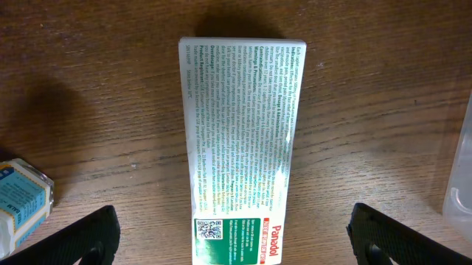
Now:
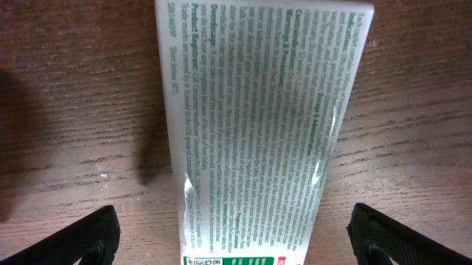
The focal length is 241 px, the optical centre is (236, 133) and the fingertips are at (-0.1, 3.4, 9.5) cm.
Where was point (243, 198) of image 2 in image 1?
[235, 169]
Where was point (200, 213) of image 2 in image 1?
[205, 181]
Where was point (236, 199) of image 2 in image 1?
[230, 169]
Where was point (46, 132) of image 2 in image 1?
[95, 132]
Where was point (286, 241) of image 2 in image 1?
[268, 204]
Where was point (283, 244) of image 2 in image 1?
[266, 207]
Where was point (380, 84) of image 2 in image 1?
[330, 91]
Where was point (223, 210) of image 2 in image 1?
[221, 179]
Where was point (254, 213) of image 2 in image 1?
[243, 181]
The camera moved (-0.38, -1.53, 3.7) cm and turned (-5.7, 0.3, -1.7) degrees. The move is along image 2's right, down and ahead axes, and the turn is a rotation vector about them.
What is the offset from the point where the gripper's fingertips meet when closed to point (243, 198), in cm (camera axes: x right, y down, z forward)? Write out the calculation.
In image 1: (235, 169)
Lens distortion: small
Corrected for the turn = (235, 169) rotated by (5.7, -0.3, 1.7) degrees = (233, 145)
Shift in y = 145 − 198 = -53 px
Pixels from centre = 145 − 133 = 12 px
Depth = (focal length × move down − pixels from centre × move ahead) / shift = (241 × (-1.53) − 12 × 3.7) / (-53) = (-368.73 − 44.4) / (-53) = -413.13 / (-53) = 7.8 cm
Right of the camera = (x − centre x) × depth / focal length = (243 − 236) × 7.8 / 241 = 0.2 cm
Down from the camera = (y − centre y) × depth / focal length = (198 − 133) × 7.8 / 241 = 2.1 cm
From the fingertips = (right, down, depth) − fingertips = (0.2, 2.1, 7.8) − (-0.1, 3.4, 9.5) = (0.3, -1.3, -1.7) cm
Between the fingers? no
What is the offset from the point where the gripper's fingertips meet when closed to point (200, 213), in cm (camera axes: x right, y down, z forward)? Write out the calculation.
In image 1: (205, 181)
Lens distortion: small
Corrected for the turn = (205, 181) rotated by (5.7, -0.3, 1.7) degrees = (203, 156)
Shift in y = 156 − 213 = -57 px
Pixels from centre = 156 − 133 = 23 px
Depth = (focal length × move down − pixels from centre × move ahead) / shift = (241 × (-1.53) − 23 × 3.7) / (-57) = (-368.73 − 85.1) / (-57) = -453.83 / (-57) = 8.0 cm
Right of the camera = (x − centre x) × depth / focal length = (200 − 236) × 8.0 / 241 = -1.2 cm
Down from the camera = (y − centre y) × depth / focal length = (213 − 133) × 8.0 / 241 = 2.7 cm
From the fingertips = (right, down, depth) − fingertips = (-1.2, 2.7, 8.0) − (-0.1, 3.4, 9.5) = (-1.1, -0.7, -1.5) cm
Between the fingers? maybe
